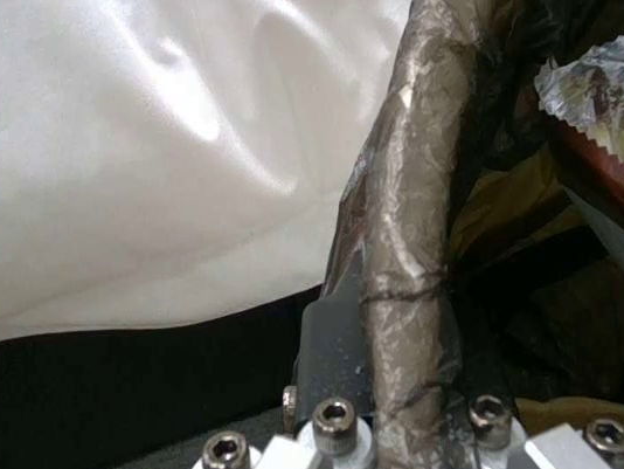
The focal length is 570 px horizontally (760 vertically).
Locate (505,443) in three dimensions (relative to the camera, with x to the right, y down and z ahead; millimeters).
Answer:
(35, 28, 101)

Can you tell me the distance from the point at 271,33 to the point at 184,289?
10.7cm

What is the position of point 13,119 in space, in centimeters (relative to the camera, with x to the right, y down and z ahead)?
(-11.2, -3.3, 21.9)

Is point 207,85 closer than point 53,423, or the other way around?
point 207,85

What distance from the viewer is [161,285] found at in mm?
289

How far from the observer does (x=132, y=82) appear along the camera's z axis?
239mm

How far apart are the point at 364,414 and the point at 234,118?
0.178 meters

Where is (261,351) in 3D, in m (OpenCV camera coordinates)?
(-0.033, 0.058, 0.382)

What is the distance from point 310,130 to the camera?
280 millimetres

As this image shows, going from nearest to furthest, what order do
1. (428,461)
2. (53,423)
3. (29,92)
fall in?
(428,461)
(29,92)
(53,423)

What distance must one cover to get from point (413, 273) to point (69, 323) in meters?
0.223

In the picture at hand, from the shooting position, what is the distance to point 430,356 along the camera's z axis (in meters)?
0.106

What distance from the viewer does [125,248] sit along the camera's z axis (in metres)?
0.260

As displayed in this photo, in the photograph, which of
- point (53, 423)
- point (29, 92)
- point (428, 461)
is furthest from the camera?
point (53, 423)

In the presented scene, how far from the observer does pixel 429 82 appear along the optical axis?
0.394 feet

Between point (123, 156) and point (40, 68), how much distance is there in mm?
40

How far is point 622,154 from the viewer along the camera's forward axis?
139mm

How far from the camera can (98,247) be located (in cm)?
25.3

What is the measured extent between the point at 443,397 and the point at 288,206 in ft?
0.612

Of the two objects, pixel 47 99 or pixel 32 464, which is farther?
pixel 32 464

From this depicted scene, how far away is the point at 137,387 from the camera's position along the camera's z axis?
1.223 feet

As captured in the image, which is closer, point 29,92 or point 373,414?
point 373,414

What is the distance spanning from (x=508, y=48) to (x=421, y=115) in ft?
0.125
